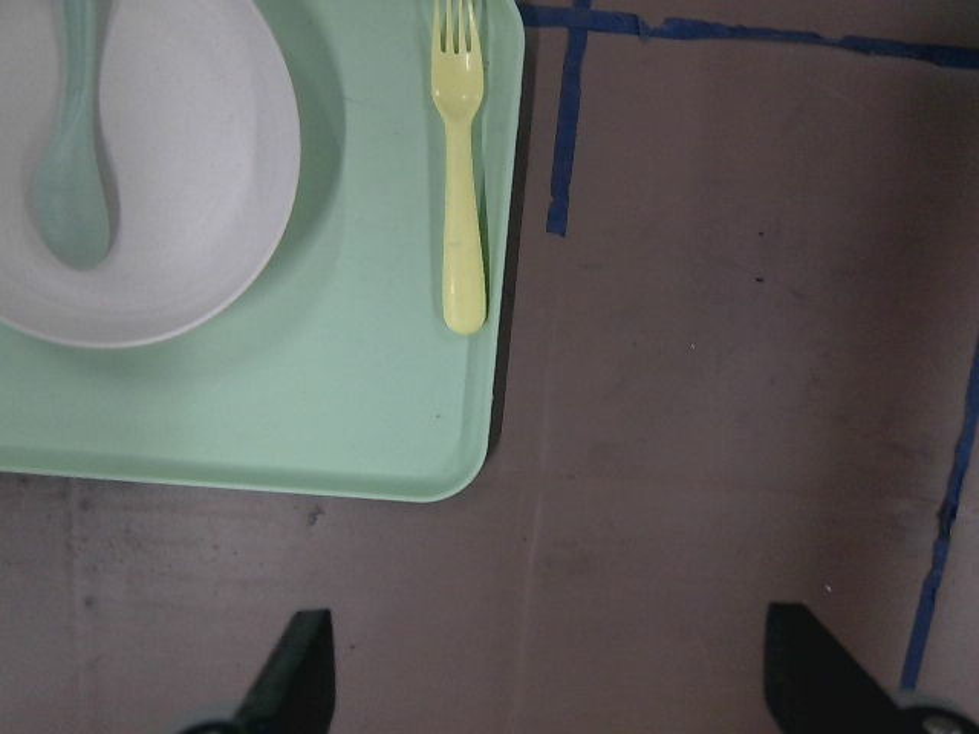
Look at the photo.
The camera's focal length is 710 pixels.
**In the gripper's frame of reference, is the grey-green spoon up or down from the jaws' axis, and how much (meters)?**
Just 0.127 m up.

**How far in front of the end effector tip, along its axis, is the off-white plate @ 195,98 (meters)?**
0.197 m more.

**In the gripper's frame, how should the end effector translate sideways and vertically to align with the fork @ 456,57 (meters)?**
It's 0.030 m left and 0.189 m up in the gripper's frame.

